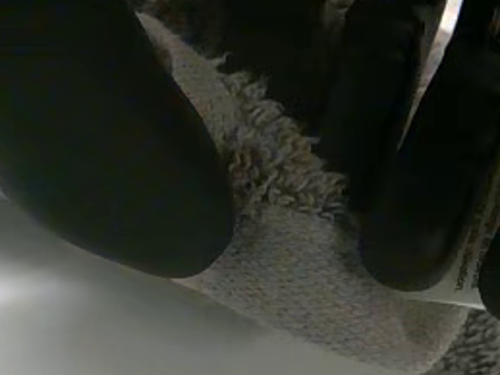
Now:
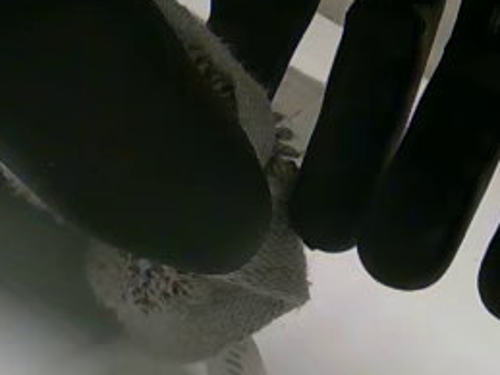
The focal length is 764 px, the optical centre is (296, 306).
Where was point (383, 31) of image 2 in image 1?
moved
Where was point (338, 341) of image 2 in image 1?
out of view
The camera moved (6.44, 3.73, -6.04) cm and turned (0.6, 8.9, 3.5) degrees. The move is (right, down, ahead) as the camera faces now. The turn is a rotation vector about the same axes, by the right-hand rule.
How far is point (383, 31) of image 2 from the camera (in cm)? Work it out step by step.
Match in image 1: it moved, so can't triangulate
Depth by eye ≈ 13.5 cm
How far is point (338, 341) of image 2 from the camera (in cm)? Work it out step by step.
Match in image 1: out of view, so can't triangulate
Depth by eye ≈ 25.3 cm
